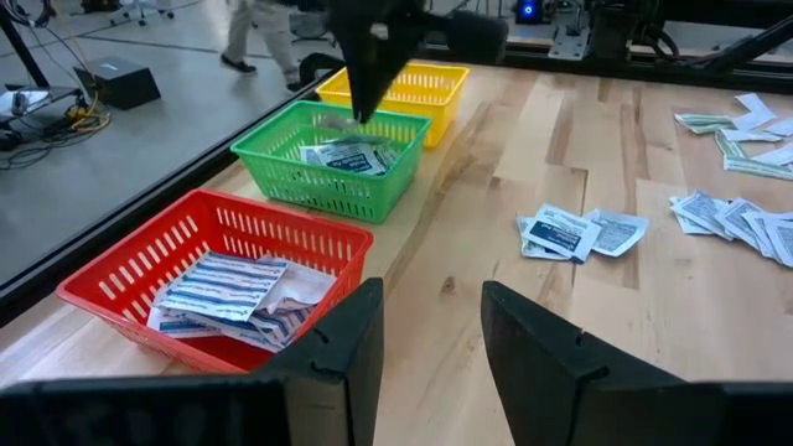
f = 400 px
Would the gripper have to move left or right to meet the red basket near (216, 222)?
For alignment with the red basket near (216, 222), the direction of travel is left.
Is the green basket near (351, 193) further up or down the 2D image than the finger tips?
The green basket near (351, 193) is further up in the 2D image.
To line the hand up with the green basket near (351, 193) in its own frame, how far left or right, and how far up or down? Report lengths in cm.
The in-plane displacement from the gripper axis to the green basket near (351, 193) amounts to 5.1 cm left and 3.2 cm down.
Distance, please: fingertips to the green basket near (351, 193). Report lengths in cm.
The Euclidean distance from the gripper fingertips to the green basket near (351, 193) is 23.0 cm.
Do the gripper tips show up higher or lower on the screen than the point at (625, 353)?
The gripper tips are higher in the frame.
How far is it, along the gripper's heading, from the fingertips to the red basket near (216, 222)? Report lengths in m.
The fingertips would draw level with the red basket near (216, 222) after a forward move of 0.190 m.
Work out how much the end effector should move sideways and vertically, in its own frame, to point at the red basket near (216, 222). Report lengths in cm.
The in-plane displacement from the gripper axis to the red basket near (216, 222) amounts to 15.1 cm left and 4.6 cm down.
